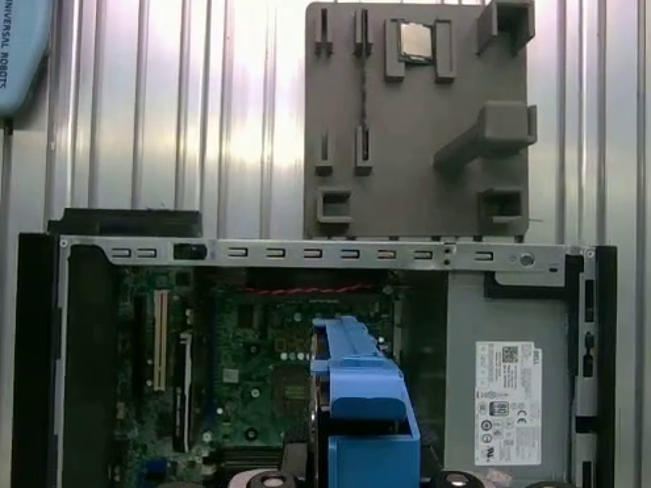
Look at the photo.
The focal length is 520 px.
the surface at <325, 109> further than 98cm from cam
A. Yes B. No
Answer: B
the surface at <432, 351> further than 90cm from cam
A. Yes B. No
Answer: B
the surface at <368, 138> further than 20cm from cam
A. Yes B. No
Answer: A
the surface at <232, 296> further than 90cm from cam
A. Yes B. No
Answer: B
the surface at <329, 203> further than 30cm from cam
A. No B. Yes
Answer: B
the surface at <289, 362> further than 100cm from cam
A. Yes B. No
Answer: B
